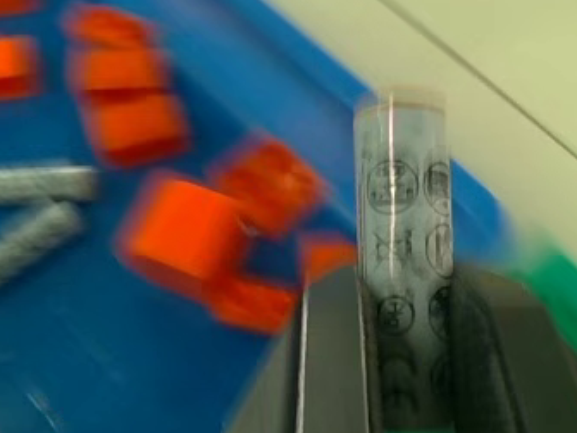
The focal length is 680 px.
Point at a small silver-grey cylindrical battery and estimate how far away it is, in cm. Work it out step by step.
Position in the image: (402, 157)
Opposite edges: (358, 261), (451, 258)
Span in pixels = sqrt((451 - 358)**2 + (261 - 258)**2) = 93 px
Physical span ~ 1.2 cm
Distance = focal length * physical span / span in pixels = 680 * 1.2 / 93 = 8.8 cm
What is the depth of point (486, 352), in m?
0.072
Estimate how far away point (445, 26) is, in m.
0.323
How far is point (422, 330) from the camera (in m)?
0.087
